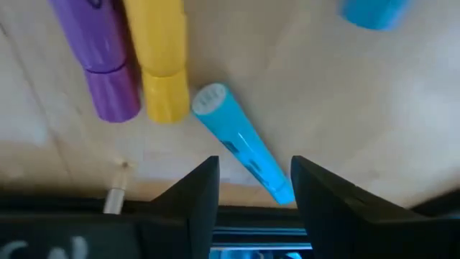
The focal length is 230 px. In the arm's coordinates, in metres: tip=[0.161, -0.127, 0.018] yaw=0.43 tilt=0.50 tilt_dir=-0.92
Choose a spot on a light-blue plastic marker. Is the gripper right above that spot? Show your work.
Light-blue plastic marker: at (241, 141)
Spot straight below the gripper: (248, 152)
Offset right in the image ≈ -0.005 m
Offset up in the image ≈ 0.009 m
Image right, in the arm's axes = (cos(yaw), sin(yaw)) = (cos(0.43), sin(0.43)) = (0.909, 0.417)
Image up, in the arm's axes = (-sin(yaw), cos(yaw)) = (-0.417, 0.909)
Move = offset right × image right + offset up × image up = -0.005 × (0.909, 0.417) + 0.009 × (-0.417, 0.909) = (-0.008, 0.006) m
New position = tip + move = (0.161, -0.127) + (-0.008, 0.006) = (0.153, -0.121) m
Distance to move = √((-0.008)² + 0.006²) = 0.010 m
Lined up (within 0.02 m)? 0.010 < 0.02, so yes
